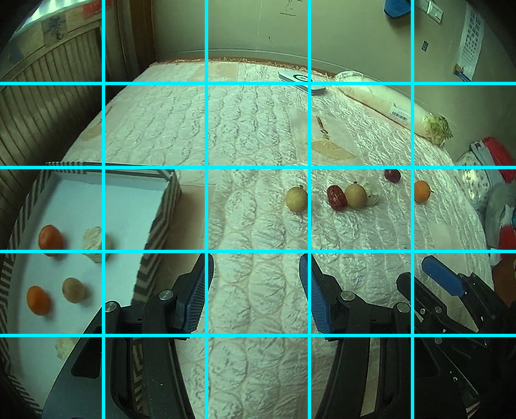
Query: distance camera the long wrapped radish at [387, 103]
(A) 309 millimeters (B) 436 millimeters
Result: (A) 309 millimeters
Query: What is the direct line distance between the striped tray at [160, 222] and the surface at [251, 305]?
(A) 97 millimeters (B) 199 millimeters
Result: (A) 97 millimeters
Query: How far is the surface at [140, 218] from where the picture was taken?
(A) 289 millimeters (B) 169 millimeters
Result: (B) 169 millimeters
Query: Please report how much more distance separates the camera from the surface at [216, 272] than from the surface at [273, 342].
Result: 27 millimeters
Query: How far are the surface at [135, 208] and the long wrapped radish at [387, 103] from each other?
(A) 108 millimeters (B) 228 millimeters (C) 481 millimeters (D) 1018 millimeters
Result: (C) 481 millimeters
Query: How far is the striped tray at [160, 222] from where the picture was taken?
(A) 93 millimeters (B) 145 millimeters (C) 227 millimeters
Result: (B) 145 millimeters
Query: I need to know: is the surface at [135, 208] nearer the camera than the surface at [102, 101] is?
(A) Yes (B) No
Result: (A) Yes
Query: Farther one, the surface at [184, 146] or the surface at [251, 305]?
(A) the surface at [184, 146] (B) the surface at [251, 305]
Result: (A) the surface at [184, 146]
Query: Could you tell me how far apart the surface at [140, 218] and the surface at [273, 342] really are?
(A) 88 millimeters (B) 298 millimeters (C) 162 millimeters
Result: (C) 162 millimeters
